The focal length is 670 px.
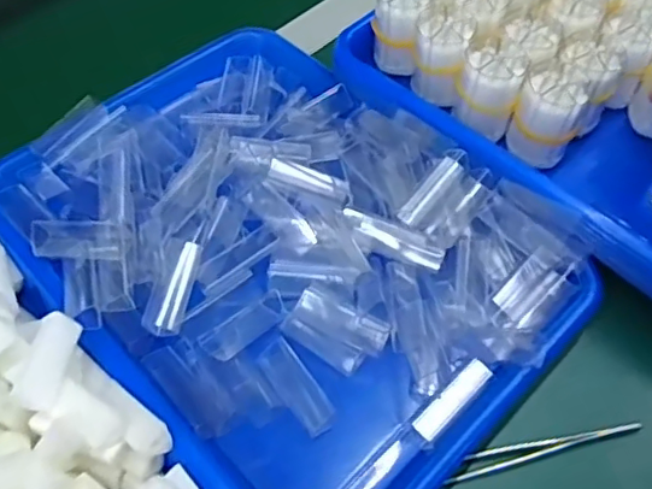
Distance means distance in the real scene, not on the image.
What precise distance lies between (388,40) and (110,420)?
0.301 meters

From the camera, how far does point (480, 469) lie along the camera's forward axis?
371 mm

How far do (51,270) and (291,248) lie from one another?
14.0 centimetres

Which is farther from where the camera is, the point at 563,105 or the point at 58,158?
the point at 58,158

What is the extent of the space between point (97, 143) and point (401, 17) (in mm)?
223

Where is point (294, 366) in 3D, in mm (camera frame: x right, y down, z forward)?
(-18, 68, 392)

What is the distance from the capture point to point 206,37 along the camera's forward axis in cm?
177.4

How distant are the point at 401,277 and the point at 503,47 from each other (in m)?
0.164

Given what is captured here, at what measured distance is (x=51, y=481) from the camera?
1.035 feet

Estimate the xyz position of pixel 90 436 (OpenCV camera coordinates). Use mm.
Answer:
(-111, 89, 329)

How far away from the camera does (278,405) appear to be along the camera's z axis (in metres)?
0.380

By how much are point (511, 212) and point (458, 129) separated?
6.4 centimetres

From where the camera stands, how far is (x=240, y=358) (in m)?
0.385

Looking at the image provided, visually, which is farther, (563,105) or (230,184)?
(230,184)

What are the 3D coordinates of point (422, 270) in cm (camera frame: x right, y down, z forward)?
(5.7, 1.4, 39.6)

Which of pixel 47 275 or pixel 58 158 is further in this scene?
pixel 58 158

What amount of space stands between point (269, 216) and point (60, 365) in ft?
0.505

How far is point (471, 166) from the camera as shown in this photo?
0.417m

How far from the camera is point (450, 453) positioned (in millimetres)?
351

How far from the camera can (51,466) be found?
31.8 centimetres

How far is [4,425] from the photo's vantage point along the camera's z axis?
0.331 metres
